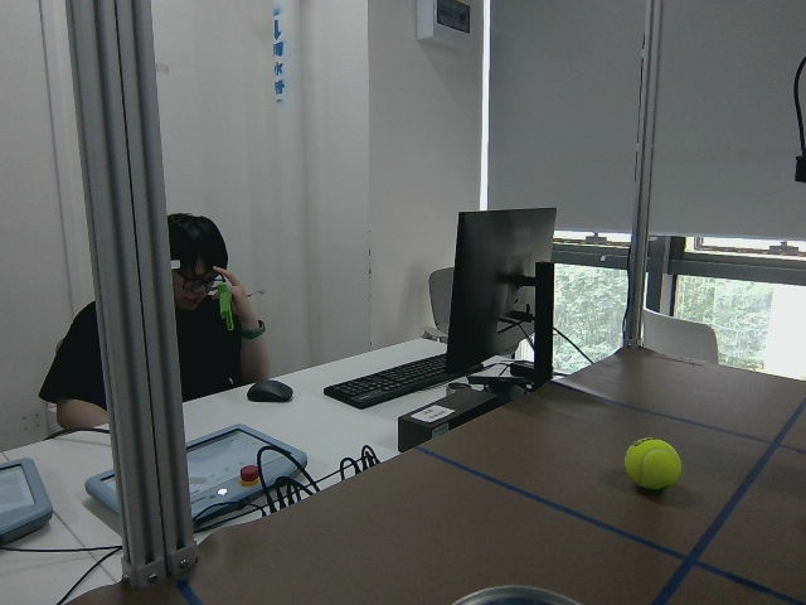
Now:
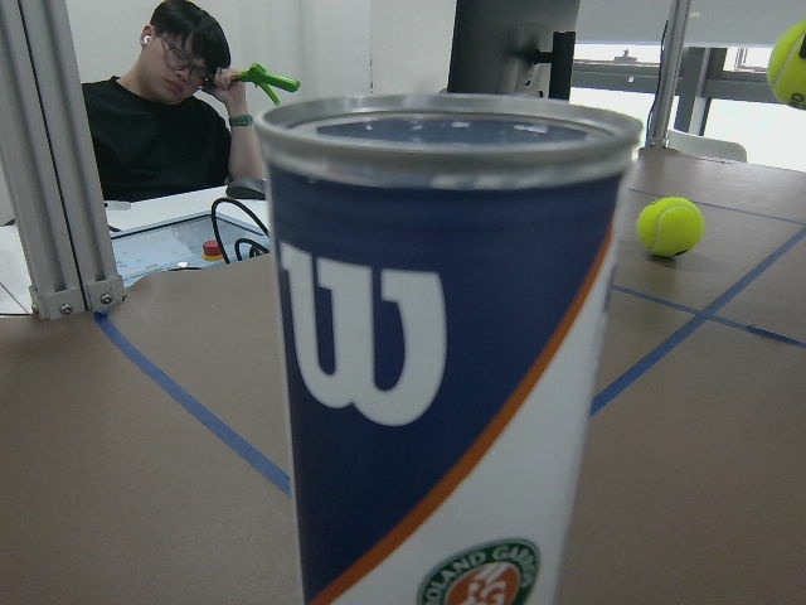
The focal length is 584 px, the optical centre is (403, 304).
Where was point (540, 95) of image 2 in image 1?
[528, 308]
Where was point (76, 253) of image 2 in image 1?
[164, 528]
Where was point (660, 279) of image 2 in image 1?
[649, 517]
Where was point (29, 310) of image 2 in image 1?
[118, 577]
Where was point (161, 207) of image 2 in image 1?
[191, 416]
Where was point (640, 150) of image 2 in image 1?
[619, 351]
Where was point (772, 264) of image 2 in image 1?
[744, 494]
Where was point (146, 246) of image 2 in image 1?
hidden
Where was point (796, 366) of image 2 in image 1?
out of view
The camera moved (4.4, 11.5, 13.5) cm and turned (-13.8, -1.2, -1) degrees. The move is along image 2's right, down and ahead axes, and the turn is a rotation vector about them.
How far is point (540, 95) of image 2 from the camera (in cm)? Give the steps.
In image 1: (528, 308)
Lens distortion: small
With the camera's turn undone = (528, 308) rotated by (13.8, 1.2, 1) degrees = (546, 167)
Disparity in y = 167 - 95 = 72 px
Pixels from centre = 167 - 304 = -137 px
Depth = (focal length * move down - pixels from centre * move ahead) / disparity = (584 * 11.5 - (-137) * 13.5) / 72 = (6716 - (-1849.5)) / 72 = 8565.5 / 72 = 119.0 cm
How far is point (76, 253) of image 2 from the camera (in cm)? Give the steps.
In image 1: (164, 528)
Lens distortion: small
With the camera's turn undone = (164, 528) rotated by (13.8, 1.2, 1) degrees = (189, 373)
Disparity in y = 373 - 253 = 120 px
Pixels from centre = 373 - 304 = 69 px
Depth = (focal length * move down - pixels from centre * move ahead) / disparity = (584 * 11.5 - 69 * 13.5) / 120 = (6716 - 931.5) / 120 = 5784.5 / 120 = 48.2 cm
